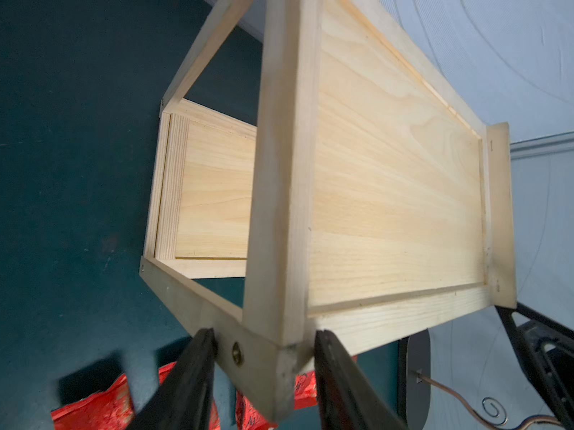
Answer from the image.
Report the depth value at the surface at (454, 212). [inches] Tell me briefly.
8.6 in from the camera.
Can you measure the surface at (64, 311) to the surface at (454, 212) (inches)? Tell me briefly.
~13.8 in
which one closer to camera, the surface at (300, 182) or the surface at (142, 278)? Tell me briefly.
The surface at (300, 182) is in front.
If I'm looking through this camera, how far away is the surface at (64, 311) (inches)? Tell me briefly.
Somewhere near 7.9 in.
Would the surface at (435, 111) be more than 5 in from the camera in this shot?
yes
In the actual world, the surface at (435, 111) is how far from the surface at (19, 351) (inches)? Tell me briefly.
Somewhere around 15.2 in.
Any idea how far the surface at (300, 182) is from the surface at (142, 278) (inches)? Tell me briefly.
Estimated: 8.4 in.
